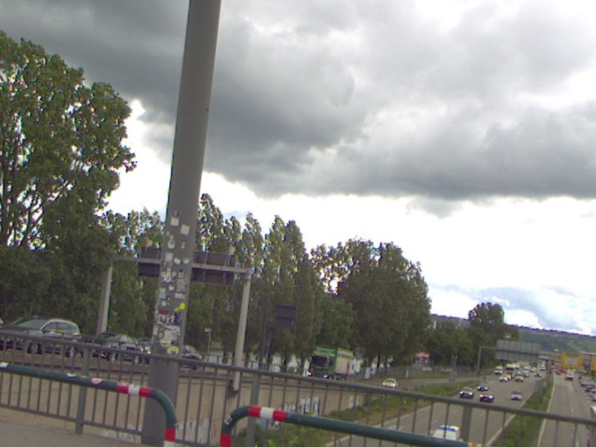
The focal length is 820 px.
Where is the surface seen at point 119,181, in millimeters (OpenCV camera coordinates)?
(-12348, -2755, 56194)

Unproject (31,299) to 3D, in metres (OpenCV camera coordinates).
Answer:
(-16.76, 4.47, 49.86)

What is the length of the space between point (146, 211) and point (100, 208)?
23.7 m

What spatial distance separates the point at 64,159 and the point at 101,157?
2.50 m

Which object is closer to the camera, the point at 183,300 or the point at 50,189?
the point at 183,300

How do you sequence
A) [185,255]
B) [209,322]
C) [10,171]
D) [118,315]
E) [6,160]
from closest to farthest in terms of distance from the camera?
[185,255], [6,160], [10,171], [118,315], [209,322]

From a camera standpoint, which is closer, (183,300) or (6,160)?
(183,300)

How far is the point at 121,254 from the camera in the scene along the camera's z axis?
65988 millimetres

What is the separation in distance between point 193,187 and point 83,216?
44495mm

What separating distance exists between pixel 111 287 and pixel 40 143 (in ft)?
61.5

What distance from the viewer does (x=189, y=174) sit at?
9.24 m

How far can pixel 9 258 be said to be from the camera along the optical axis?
1915 inches

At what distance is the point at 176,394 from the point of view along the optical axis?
880 centimetres

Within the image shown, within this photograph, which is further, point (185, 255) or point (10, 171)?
point (10, 171)

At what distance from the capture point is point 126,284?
211 ft

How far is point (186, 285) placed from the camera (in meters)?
9.14

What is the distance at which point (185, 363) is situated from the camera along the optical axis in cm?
854

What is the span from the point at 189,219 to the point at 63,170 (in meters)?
43.4

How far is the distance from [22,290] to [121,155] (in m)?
11.1

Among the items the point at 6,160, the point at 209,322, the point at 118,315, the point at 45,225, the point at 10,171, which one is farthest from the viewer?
the point at 209,322

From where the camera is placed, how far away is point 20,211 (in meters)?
50.4

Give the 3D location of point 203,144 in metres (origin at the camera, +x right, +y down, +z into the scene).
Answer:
(-1.09, -0.85, 9.39)

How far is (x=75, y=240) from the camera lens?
5164cm
